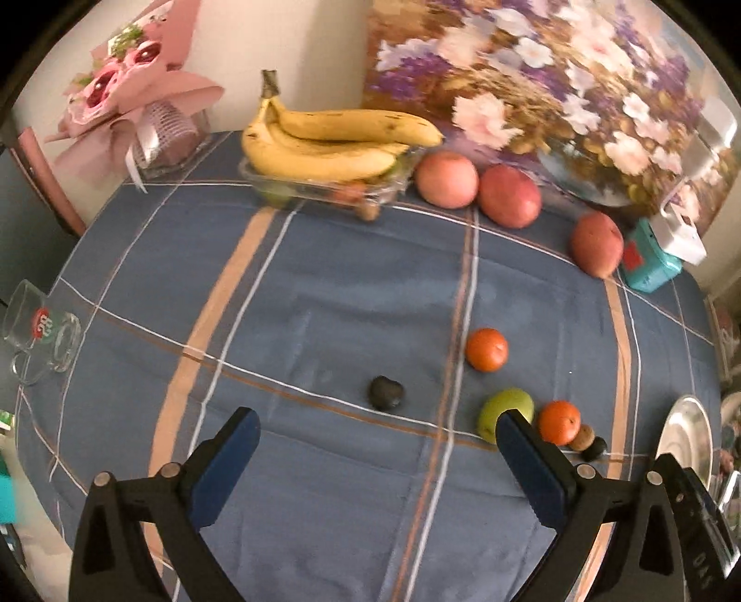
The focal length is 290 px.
<question>I'd like to know the width of the dark plum at [386, 392]. Report lengths in millimetres. Write numbers in words.</question>
<answer>twenty-seven millimetres</answer>
